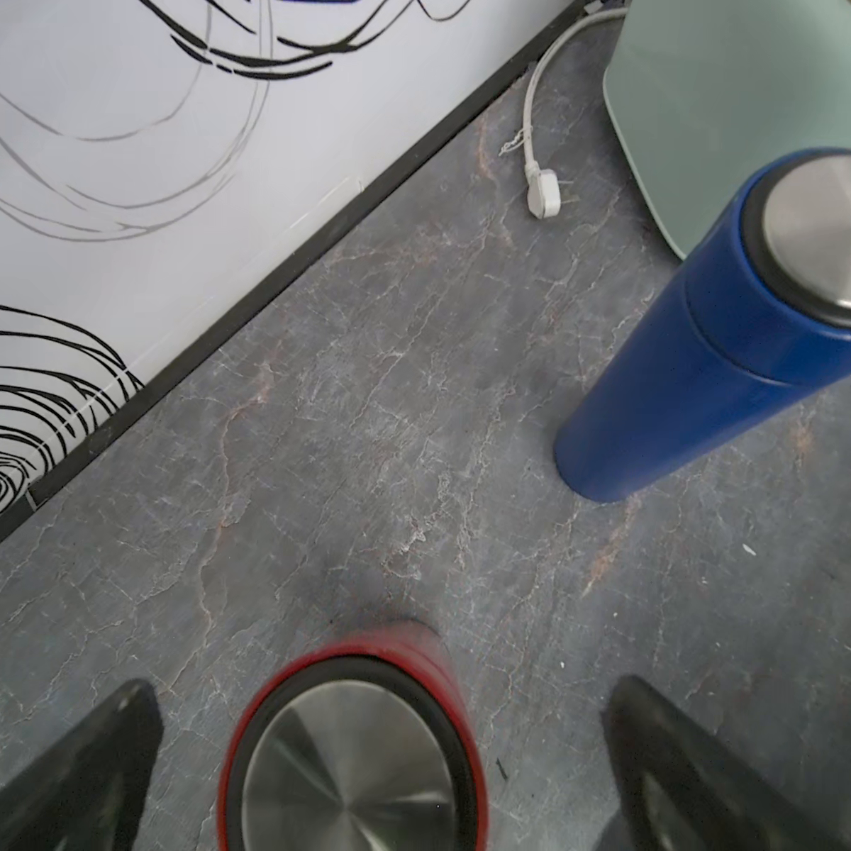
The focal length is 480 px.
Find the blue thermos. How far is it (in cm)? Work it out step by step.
Pixel: (735, 354)
Opposite edges: (704, 239), (794, 402)
Apparent span = √((794 - 704)² + (402 - 239)²) = 186 px
Actual span ≈ 6.1 cm
Depth = focal length · actual span / apparent span = 480 · 6.1 / 186 = 15.7 cm
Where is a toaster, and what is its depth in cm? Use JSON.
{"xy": [773, 96], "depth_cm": 26.5}
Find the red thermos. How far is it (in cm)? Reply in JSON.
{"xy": [352, 773], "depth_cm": 10.9}
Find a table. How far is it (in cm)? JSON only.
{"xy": [366, 456], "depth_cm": 36.4}
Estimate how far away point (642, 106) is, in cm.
37.1
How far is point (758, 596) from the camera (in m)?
0.31
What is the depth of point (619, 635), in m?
0.31
